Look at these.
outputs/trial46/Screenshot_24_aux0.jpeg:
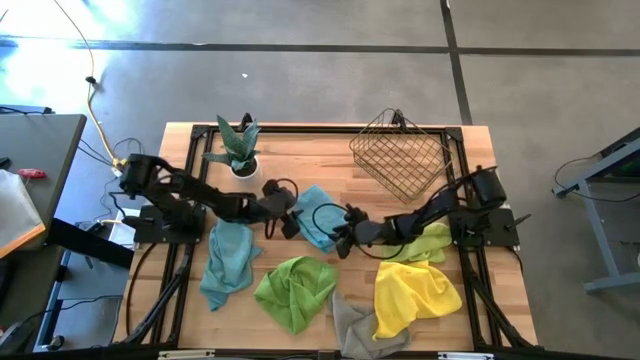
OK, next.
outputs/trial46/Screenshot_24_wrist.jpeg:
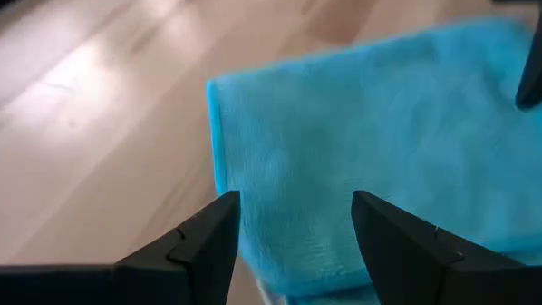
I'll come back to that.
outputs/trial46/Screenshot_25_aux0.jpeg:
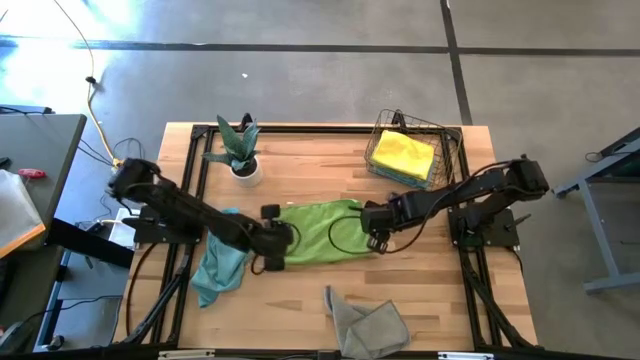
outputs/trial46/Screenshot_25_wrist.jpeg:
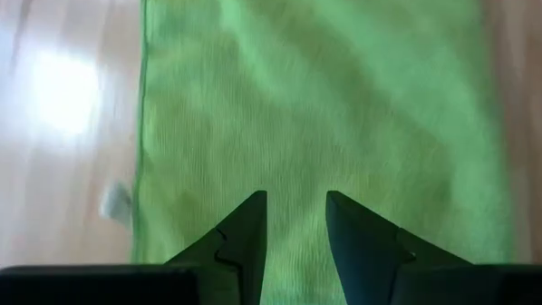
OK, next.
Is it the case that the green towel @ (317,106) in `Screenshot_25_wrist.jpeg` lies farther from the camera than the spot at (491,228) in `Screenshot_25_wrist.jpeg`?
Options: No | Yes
Yes

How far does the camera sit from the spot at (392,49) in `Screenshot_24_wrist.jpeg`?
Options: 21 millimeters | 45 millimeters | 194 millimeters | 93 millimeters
194 millimeters

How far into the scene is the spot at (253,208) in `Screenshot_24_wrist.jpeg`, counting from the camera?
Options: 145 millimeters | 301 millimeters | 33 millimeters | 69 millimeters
145 millimeters

